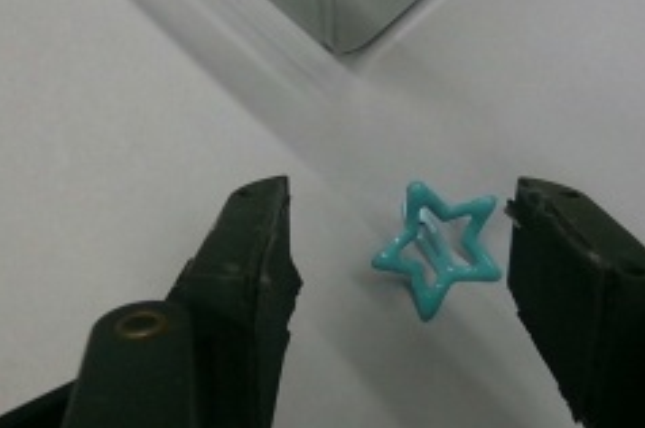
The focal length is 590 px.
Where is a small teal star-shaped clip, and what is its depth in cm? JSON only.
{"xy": [478, 269], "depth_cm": 12.8}
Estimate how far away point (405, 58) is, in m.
0.146
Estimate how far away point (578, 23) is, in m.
0.149
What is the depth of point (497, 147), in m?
0.138
